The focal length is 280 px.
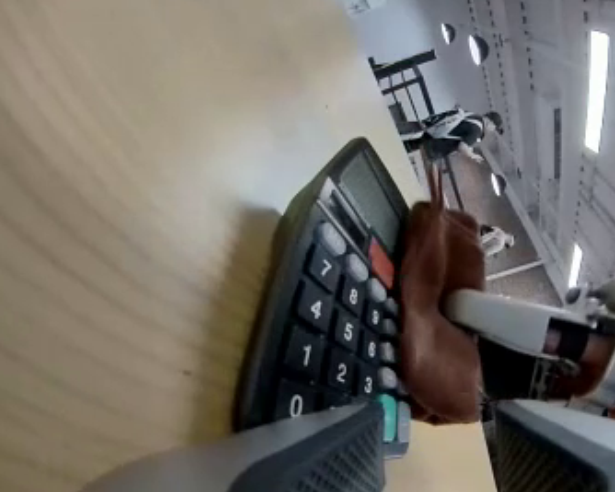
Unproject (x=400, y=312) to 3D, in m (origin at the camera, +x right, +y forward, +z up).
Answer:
(0.050, 0.146, -0.038)

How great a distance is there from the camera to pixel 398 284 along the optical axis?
0.153m

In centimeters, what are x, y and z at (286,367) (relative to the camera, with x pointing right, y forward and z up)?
(-1.0, 10.0, -4.3)

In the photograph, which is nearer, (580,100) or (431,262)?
(431,262)

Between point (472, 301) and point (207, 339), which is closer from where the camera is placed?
point (207, 339)

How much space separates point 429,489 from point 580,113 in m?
4.003

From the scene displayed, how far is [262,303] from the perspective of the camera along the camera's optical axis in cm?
11.2

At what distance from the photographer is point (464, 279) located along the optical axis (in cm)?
16.7

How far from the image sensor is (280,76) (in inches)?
7.20

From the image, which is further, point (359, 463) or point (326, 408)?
point (326, 408)

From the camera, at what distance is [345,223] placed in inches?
5.03

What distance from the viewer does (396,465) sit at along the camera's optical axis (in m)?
0.131

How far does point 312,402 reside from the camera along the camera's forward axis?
0.108 m

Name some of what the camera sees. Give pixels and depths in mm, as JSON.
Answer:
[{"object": "bunched brown cloth", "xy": [433, 314], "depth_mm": 152}, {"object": "black calculator", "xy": [315, 319], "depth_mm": 120}]

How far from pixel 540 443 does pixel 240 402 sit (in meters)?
0.090

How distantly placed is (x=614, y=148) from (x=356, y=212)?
3751 mm

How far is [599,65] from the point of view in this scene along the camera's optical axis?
113.7 cm

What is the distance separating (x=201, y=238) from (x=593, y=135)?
10.438ft
